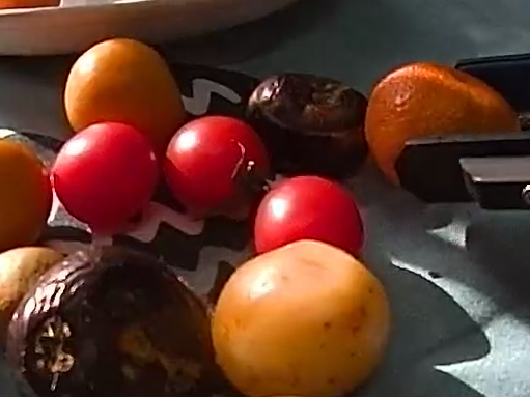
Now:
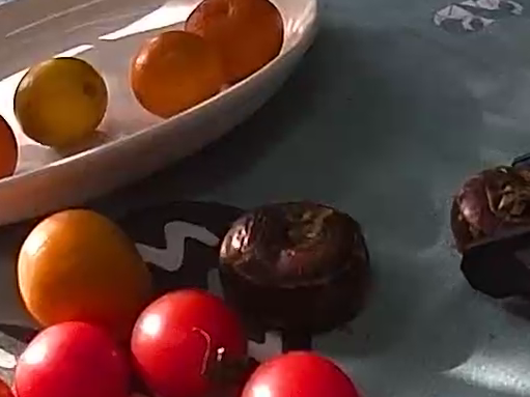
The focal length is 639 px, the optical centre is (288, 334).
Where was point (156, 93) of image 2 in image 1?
out of view
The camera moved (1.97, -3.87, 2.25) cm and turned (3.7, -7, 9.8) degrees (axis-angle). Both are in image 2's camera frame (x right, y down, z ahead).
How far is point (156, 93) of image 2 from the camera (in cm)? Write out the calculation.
Match in image 1: out of view, so can't triangulate
Depth ≈ 22.8 cm
